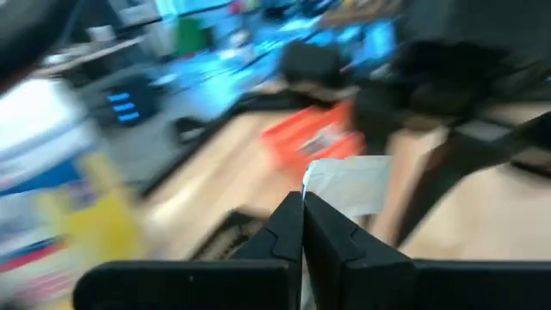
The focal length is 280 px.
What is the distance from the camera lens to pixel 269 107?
628 millimetres

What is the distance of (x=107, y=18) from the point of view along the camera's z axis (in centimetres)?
357.7

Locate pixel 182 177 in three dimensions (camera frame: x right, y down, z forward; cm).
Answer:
(-16.2, 3.4, 47.3)

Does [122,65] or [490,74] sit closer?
[490,74]

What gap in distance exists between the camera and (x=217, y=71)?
4.19 meters

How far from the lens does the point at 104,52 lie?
345.8 centimetres

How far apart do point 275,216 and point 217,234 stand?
205 mm

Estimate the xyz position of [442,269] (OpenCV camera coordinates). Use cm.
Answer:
(2.1, 1.4, 3.5)

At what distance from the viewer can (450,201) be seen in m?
0.31

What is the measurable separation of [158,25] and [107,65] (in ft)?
3.01

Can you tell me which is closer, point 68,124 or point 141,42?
point 68,124

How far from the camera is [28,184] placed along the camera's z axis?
18.4 centimetres

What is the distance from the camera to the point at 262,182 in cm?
41.2

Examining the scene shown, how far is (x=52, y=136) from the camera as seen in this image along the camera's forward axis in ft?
0.63

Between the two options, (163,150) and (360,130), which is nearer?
(360,130)

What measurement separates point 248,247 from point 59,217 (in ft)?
0.68

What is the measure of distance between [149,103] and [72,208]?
3830mm

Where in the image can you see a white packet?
[349, 182]
